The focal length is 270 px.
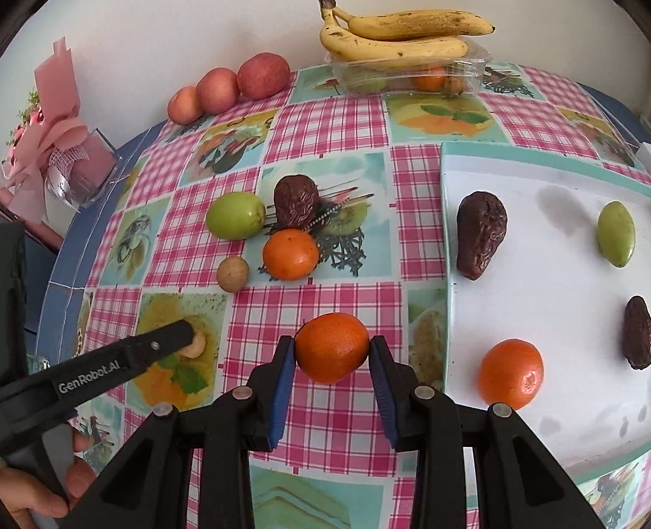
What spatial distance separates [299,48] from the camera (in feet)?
1.043

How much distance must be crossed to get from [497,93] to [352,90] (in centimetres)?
18.7

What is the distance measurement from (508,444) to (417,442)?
26 mm

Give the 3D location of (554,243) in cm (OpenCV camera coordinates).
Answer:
(16.8, -1.7, 13.9)

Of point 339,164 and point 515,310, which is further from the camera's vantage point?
point 339,164

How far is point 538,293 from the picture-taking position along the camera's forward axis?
131 mm

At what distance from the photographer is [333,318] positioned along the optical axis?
115mm

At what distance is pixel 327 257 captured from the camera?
187mm

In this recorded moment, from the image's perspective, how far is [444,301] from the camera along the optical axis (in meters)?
0.152

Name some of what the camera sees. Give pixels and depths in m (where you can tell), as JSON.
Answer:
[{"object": "green fruit", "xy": [617, 233]}, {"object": "clear plastic box", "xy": [409, 76]}, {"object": "small brown fruit", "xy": [232, 273], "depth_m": 0.177}, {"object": "tablecloth", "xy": [339, 130], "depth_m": 0.237}, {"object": "tangerine", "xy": [511, 374], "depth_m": 0.095}, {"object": "dark fruit", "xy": [296, 201], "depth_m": 0.185}]

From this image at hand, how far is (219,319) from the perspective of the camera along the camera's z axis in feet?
0.618

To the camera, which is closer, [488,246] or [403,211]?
[488,246]

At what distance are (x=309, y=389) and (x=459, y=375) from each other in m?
0.091

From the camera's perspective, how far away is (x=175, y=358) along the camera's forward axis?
183 millimetres

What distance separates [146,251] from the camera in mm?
250

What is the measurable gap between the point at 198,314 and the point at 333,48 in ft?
0.955

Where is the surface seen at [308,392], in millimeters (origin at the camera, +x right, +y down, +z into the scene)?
(-11, 79, 150)

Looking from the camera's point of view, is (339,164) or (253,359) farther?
(339,164)
